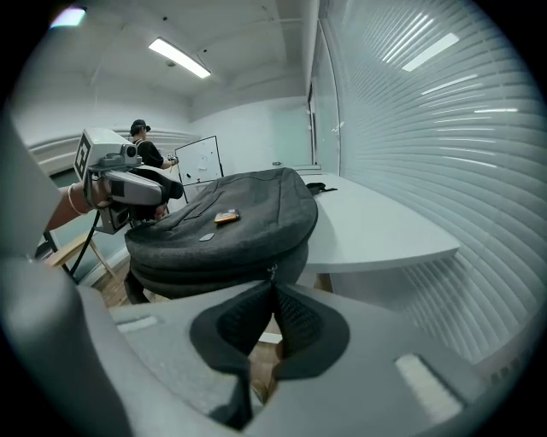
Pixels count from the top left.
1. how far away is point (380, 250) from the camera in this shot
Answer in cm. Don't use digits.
Fifteen centimetres
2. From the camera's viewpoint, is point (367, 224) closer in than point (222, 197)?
Yes
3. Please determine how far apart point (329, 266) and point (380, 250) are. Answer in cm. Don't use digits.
Eight centimetres
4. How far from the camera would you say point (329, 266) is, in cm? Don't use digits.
Fifteen centimetres
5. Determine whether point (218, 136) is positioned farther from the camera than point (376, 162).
Yes
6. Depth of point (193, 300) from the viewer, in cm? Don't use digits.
Six centimetres
